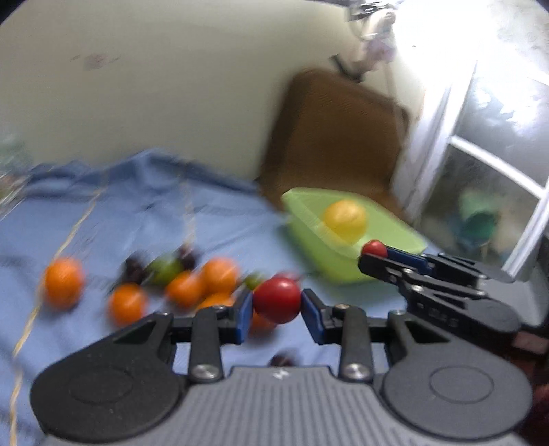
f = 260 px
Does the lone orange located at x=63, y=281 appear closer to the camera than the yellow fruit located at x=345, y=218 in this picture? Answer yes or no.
yes
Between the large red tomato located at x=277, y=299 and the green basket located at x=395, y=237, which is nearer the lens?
large red tomato
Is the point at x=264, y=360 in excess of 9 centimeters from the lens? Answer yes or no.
yes
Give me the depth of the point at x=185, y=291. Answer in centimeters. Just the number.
20.6
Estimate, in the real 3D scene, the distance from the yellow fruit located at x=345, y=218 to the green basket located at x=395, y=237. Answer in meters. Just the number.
0.105
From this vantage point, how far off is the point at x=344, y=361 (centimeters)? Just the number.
6.4
